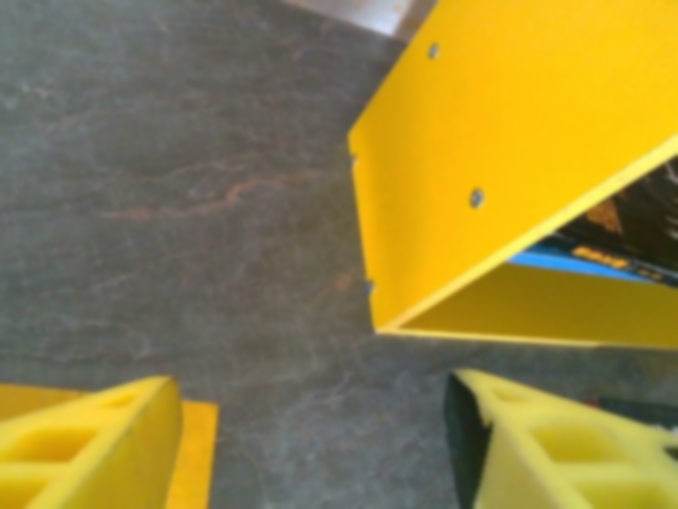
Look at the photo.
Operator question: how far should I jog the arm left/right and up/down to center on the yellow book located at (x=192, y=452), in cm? 6.8 centimeters to the left, 15.8 centimeters down
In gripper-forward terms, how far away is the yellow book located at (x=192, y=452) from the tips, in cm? 11.0 centimeters
